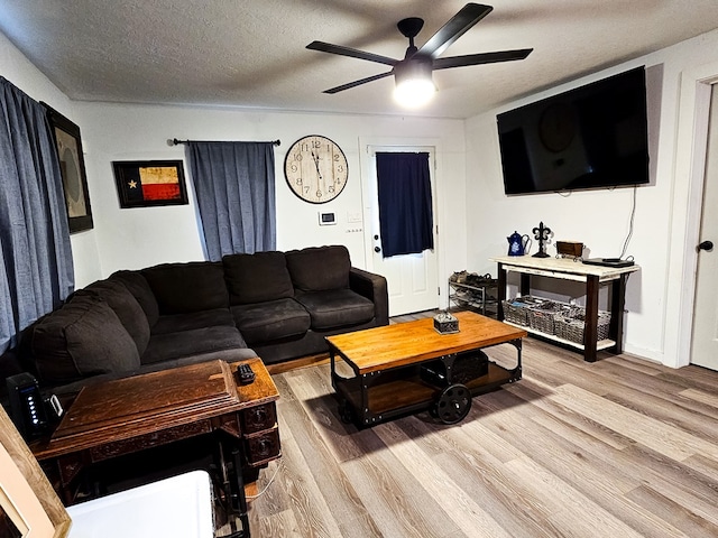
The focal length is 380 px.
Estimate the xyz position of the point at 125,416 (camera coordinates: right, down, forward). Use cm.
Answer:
(-84, 53, 137)

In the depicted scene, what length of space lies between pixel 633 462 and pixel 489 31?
8.23 feet

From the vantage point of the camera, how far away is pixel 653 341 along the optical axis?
306 centimetres

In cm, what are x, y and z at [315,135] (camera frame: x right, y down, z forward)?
(-46, -144, 411)

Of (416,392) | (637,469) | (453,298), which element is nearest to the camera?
(637,469)

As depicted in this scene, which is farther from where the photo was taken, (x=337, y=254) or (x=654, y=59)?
(x=337, y=254)

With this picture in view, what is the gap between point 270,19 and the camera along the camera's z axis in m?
2.06

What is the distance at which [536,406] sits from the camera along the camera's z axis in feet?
8.12

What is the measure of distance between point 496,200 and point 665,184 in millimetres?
1738

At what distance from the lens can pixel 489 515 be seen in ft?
5.40

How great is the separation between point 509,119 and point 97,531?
4.23 meters

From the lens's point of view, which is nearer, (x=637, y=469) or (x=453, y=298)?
(x=637, y=469)

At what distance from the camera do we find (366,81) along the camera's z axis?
2.34 metres

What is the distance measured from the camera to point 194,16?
199 cm

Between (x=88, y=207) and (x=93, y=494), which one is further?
(x=88, y=207)

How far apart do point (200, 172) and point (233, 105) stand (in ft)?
2.38

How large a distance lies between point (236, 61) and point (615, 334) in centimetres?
364

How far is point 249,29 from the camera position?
2158mm

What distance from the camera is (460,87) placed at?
11.3ft

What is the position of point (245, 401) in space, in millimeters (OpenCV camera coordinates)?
(-448, 523, 1506)

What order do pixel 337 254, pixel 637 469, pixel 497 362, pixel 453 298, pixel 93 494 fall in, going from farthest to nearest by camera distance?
1. pixel 453 298
2. pixel 337 254
3. pixel 497 362
4. pixel 637 469
5. pixel 93 494

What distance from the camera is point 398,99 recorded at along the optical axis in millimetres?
2277

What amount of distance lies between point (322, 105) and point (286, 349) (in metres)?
2.41
